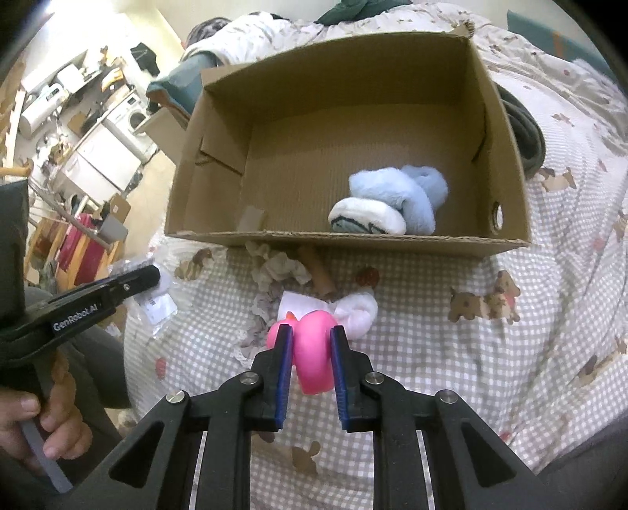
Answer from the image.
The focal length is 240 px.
The camera's distance to the open cardboard box located at (334, 79) comes out to 191 mm.
Along the camera's viewing axis, the checked bedsheet located at (432, 353) is 149 mm out.
The distance separating the point at (122, 290) and the pink rubbery toy located at (312, 353) is roughly 134 mm.
Comparing the point at (369, 178) with the point at (122, 290), the nearer to the camera is the point at (122, 290).
The range from the camera to the pink rubbery toy located at (312, 353) is 115 mm.
Along the camera's viewing axis, the point at (484, 403) is 116 mm out.
From the lens, the point at (265, 132) is about 283 mm away.
